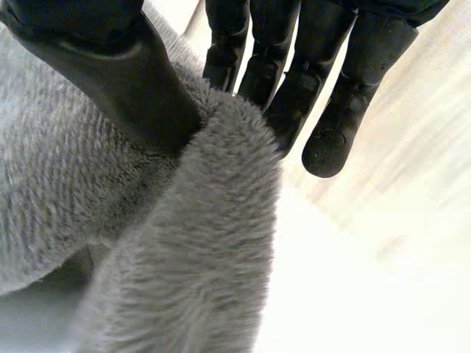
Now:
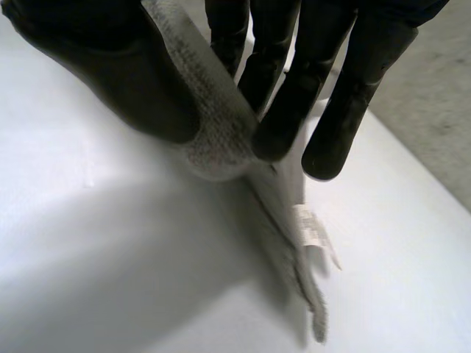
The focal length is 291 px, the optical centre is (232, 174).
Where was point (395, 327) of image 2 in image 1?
out of view
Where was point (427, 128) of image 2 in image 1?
[371, 252]
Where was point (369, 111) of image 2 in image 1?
[312, 234]
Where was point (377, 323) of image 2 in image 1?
out of view
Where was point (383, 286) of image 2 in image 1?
out of view
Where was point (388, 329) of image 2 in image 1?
out of view
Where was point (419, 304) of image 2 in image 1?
out of view
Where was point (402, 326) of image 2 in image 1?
out of view
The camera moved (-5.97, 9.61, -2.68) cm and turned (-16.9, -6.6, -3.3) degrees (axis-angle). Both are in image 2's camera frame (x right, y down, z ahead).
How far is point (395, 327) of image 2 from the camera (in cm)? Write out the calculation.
In image 1: out of view, so can't triangulate
Depth by eye: about 22.2 cm
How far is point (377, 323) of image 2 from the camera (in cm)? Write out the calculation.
In image 1: out of view, so can't triangulate
Depth by eye: about 21.6 cm
